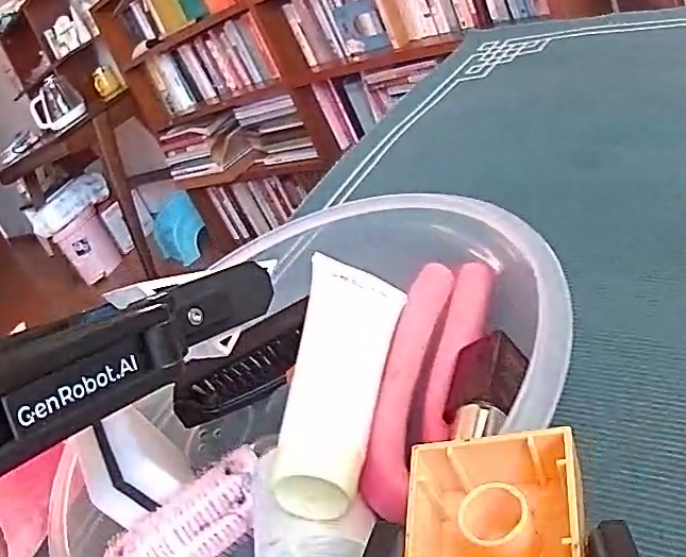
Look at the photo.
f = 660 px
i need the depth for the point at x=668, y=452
17.0 cm, roughly.
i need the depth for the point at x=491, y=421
18.1 cm, roughly.
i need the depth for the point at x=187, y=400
27.3 cm, roughly.
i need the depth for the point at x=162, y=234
263.4 cm, roughly.
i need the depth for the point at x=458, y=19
131.6 cm, roughly.
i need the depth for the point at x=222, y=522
20.8 cm, roughly.
